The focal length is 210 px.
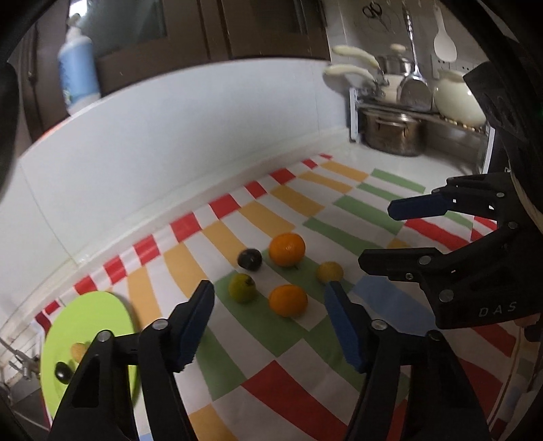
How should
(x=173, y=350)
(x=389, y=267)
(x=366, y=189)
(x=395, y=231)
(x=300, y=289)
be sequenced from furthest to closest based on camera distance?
1. (x=366, y=189)
2. (x=395, y=231)
3. (x=300, y=289)
4. (x=389, y=267)
5. (x=173, y=350)

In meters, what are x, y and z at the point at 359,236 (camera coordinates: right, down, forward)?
(0.115, 0.008, 0.249)

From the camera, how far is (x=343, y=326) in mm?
81

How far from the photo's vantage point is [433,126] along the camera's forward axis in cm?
44.3

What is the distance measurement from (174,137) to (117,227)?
6.45 inches

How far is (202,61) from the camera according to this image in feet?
0.917

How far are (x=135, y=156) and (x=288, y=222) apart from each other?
24.4 centimetres

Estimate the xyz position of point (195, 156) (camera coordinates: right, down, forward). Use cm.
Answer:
(-11.8, -11.9, 30.7)

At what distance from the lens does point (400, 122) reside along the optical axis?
0.377m

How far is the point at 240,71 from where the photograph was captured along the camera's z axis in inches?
10.95

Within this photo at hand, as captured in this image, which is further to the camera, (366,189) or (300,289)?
(366,189)

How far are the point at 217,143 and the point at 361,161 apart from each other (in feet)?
1.015

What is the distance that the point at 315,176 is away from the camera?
39.1 centimetres

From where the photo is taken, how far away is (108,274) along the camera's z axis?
24.6 centimetres

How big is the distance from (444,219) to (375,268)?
245 mm

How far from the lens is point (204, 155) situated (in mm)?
316

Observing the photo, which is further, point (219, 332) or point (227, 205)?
point (227, 205)

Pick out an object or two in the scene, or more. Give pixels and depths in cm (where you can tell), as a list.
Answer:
- dark fruit [62, 370]
- small orange [287, 300]: 17.2 cm
- steel pot [393, 134]: 40.9 cm
